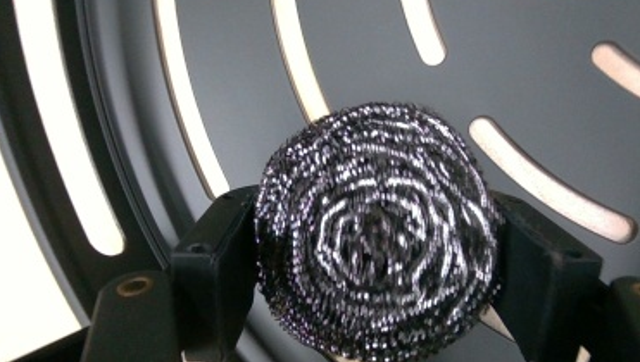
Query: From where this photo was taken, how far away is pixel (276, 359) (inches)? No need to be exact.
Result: 5
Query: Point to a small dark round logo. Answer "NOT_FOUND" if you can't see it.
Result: NOT_FOUND
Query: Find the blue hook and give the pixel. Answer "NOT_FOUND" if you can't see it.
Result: NOT_FOUND
